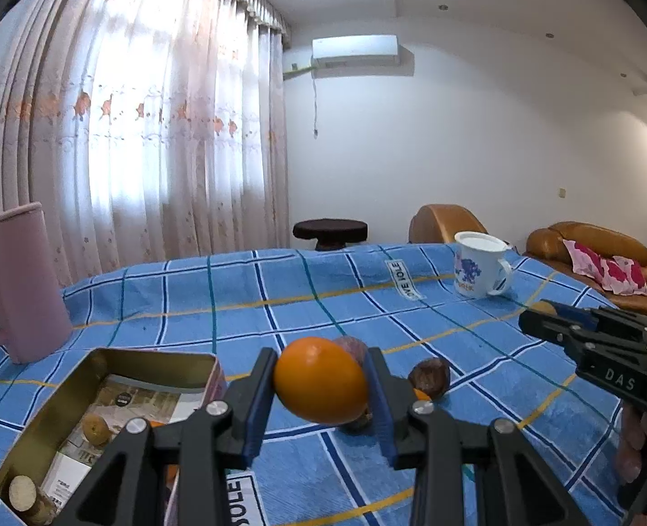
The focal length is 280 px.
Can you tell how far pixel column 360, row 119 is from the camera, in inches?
91.8 inches.

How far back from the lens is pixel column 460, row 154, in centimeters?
221.6 centimeters.

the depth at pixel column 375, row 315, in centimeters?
37.3 centimeters.

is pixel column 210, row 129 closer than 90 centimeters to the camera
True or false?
False.

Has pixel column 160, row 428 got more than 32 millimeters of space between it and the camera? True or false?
True.

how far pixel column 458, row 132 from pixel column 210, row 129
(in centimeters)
210.2 centimeters.

